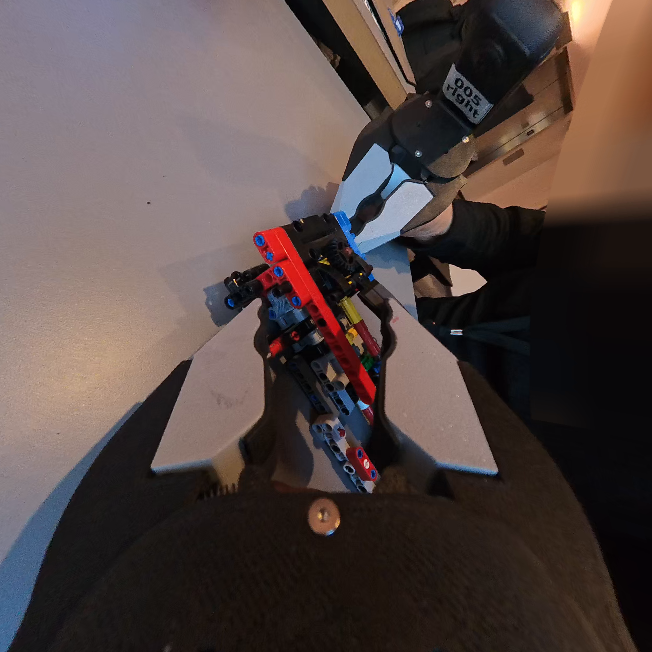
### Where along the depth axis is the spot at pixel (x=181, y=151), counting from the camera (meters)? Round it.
0.17

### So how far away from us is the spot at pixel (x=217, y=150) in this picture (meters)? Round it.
0.19

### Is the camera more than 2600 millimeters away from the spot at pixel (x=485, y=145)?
yes

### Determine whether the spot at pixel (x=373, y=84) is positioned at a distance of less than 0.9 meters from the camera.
yes

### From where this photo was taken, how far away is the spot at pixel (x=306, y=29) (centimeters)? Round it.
43

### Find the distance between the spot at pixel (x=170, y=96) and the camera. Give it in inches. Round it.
7

